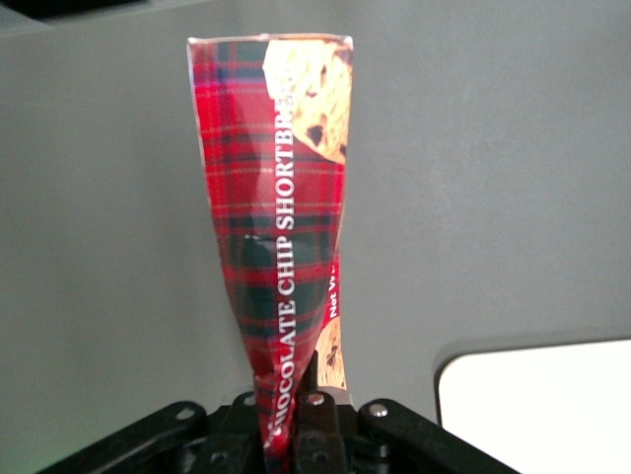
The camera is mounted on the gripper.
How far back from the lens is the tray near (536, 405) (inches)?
approx. 16.4 inches
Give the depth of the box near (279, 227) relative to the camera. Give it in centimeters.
approx. 10.0 centimeters
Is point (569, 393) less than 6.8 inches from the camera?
no
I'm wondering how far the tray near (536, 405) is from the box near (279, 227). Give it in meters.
approx. 0.443 meters
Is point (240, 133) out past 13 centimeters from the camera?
no
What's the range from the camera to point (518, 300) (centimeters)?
approx. 40.2 centimeters
